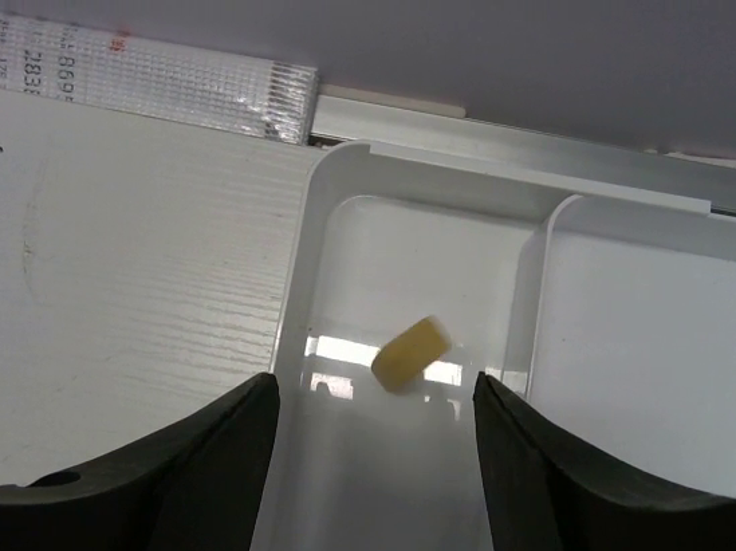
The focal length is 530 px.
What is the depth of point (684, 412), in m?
0.204
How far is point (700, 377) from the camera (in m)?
0.205
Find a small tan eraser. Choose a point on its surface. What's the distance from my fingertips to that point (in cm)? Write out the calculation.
Where the fingertips would meet: at (374, 388), depth ≈ 14.9 cm
Small tan eraser: at (401, 361), depth ≈ 19.8 cm
Ahead = object depth − fingertip depth = 19.8 − 14.9 = 4.9 cm
Right of the fingertips ≈ 0.8 cm
Down from the fingertips ≈ -0.5 cm
Straight-line distance = √(ahead² + right² + down²) = √(4.9² + 0.8² + (-0.5)²) = 5.0 cm
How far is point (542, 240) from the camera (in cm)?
18.9
